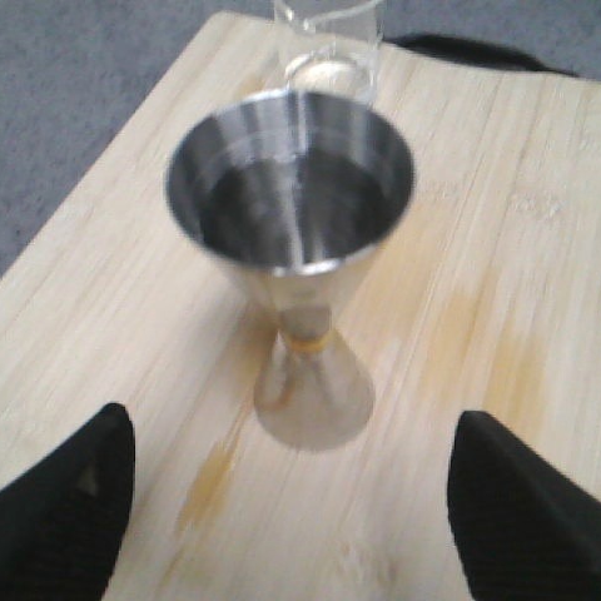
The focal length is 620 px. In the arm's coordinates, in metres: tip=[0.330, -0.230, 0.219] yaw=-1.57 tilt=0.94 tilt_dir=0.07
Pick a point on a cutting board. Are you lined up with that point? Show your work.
Cutting board: at (527, 297)
Where the gripper would land if lowered vertically: (310, 537)
Error right in the picture ~ 0.080 m
Error up in the picture ~ 0.083 m
Picture right, in the arm's axes = (cos(yaw), sin(yaw)) = (cos(-1.57), sin(-1.57)) = (0.001, -1.000)
Picture up, in the arm's axes = (-sin(yaw), cos(yaw)) = (1.000, 0.001)
Move = error right * picture right + error up * picture up = 0.080 * (0.001, -1.000) + 0.083 * (1.000, 0.001) = (0.083, -0.080) m
Target = tip + move = (0.330, -0.230) + (0.083, -0.080) = (0.413, -0.310) m
Distance to move = sqrt(0.083**2 + (-0.080)**2) = 0.115 m
Lined up (within 0.02 m)? 0.115 >= 0.02, so no
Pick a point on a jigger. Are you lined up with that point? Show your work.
Jigger: at (291, 182)
Where the gripper would land if lowered vertically: (310, 537)
Error right in the picture ~ -0.001 m
Error up in the picture ~ 0.061 m
Picture right, in the arm's axes = (cos(yaw), sin(yaw)) = (cos(-1.57), sin(-1.57)) = (0.001, -1.000)
Picture up, in the arm's axes = (-sin(yaw), cos(yaw)) = (1.000, 0.001)
Move = error right * picture right + error up * picture up = -0.001 * (0.001, -1.000) + 0.061 * (1.000, 0.001) = (0.061, 0.001) m
Target = tip + move = (0.330, -0.230) + (0.061, 0.001) = (0.391, -0.229) m
Distance to move = sqrt(0.061**2 + 0.001**2) = 0.061 m
Lined up (within 0.02 m)? 0.061 >= 0.02, so no
